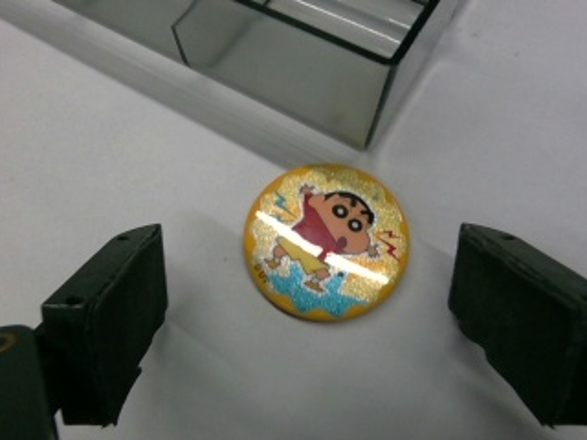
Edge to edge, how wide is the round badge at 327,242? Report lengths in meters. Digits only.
0.044
